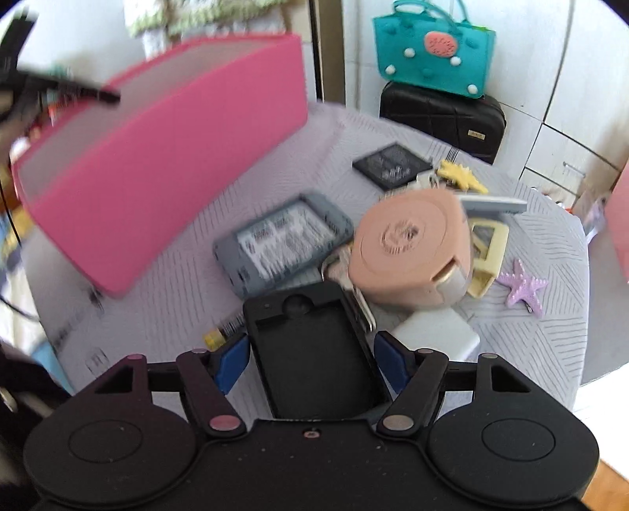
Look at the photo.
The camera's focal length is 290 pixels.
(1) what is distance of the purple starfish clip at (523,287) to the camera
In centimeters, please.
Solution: ~18.1 cm.
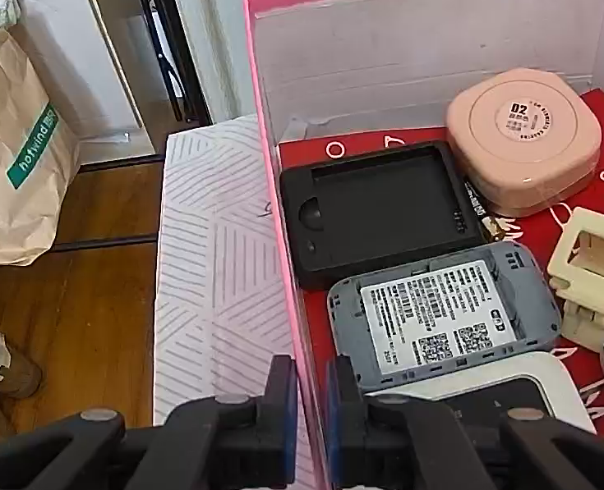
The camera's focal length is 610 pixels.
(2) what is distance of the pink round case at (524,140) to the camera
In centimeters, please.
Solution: ~28.5 cm.
